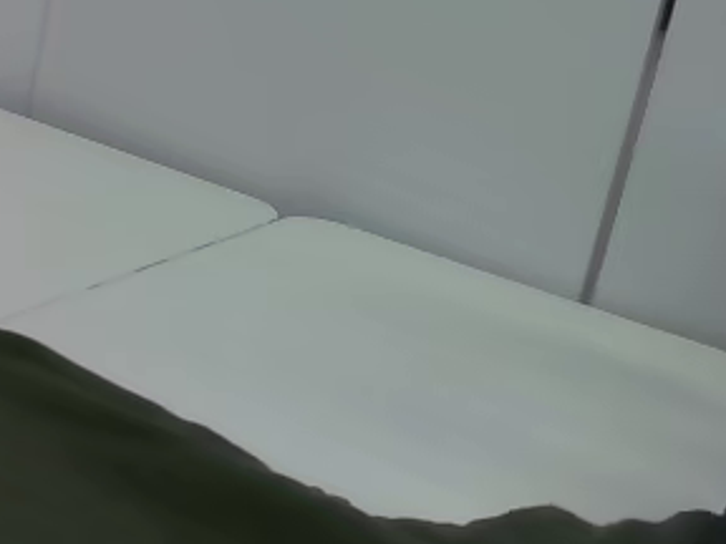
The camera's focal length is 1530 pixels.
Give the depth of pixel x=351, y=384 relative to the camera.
63.5 centimeters
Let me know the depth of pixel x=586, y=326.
78.2 centimeters
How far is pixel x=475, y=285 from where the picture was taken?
80.6 centimeters
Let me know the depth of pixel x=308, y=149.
85.5 centimeters
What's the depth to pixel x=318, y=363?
64.8 centimeters
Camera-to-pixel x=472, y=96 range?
81.3 centimeters
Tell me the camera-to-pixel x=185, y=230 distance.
78.2 centimeters
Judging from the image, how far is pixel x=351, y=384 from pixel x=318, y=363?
2.0 centimeters
